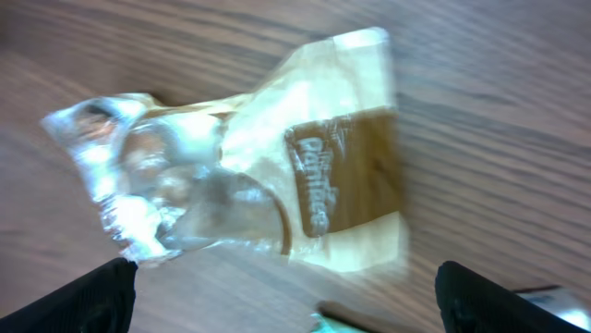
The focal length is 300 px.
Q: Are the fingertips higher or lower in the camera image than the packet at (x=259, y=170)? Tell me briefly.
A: The fingertips are lower in the camera image.
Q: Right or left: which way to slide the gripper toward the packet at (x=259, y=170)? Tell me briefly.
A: Left, that's it.
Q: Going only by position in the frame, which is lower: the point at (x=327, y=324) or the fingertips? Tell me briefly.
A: The point at (x=327, y=324) is lower in the frame.
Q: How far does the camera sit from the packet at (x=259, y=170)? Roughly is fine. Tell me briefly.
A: Somewhere near 19 centimeters.
